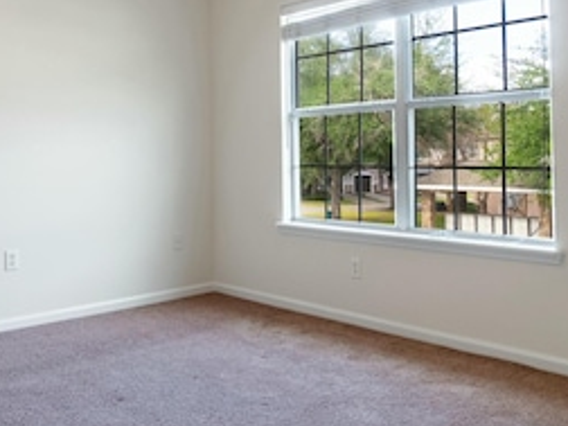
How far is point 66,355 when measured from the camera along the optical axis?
3440 millimetres

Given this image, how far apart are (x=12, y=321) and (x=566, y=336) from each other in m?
3.04

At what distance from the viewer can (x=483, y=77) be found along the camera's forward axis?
3345 millimetres

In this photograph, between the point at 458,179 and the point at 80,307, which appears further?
the point at 80,307

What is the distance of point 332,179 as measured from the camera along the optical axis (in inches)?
166

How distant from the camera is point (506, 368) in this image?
3.20 metres

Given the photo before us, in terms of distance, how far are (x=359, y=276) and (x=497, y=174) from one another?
1.04 m

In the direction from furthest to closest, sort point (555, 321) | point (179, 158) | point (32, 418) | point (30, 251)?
point (179, 158), point (30, 251), point (555, 321), point (32, 418)

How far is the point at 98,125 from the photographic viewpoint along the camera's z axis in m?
4.19

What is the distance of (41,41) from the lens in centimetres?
389

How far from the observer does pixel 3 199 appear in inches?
150

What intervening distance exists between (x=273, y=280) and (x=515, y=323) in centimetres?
172

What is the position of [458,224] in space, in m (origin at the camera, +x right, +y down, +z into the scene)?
(0.94, 0.04, 3.55)

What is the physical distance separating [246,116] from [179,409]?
2.37 m

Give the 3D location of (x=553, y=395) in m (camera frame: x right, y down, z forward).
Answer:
(1.13, 0.75, 2.87)

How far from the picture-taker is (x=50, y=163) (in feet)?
13.1

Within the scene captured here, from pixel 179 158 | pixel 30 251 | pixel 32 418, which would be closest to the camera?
pixel 32 418

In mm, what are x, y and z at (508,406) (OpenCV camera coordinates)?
(902, 765, 2754)

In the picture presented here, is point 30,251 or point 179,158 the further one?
point 179,158

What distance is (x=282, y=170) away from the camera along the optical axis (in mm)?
4354

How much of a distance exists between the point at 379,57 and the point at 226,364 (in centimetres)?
197

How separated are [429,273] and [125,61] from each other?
243cm

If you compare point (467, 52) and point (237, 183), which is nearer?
point (467, 52)
